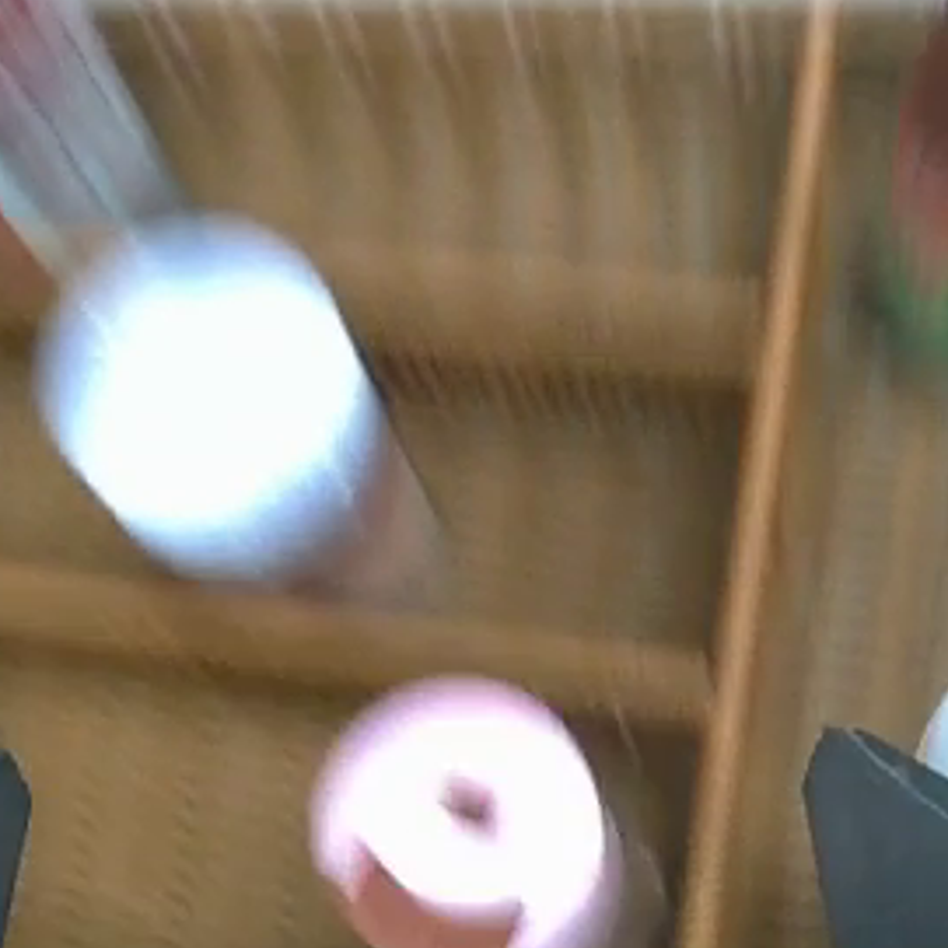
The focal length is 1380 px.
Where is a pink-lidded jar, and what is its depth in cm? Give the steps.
Position in the image: (470, 844)
Endpoints: (374, 946), (603, 798)
Size in pixels = √((603 − 374)² + (946 − 798)²) = 273 px
Actual size ≈ 4.5 cm
Distance = focal length × actual size ÷ size in pixels = 1380 × 4.5 ÷ 273 = 22.7 cm
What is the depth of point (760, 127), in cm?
37.0
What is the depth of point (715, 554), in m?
0.339
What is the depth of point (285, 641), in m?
0.306
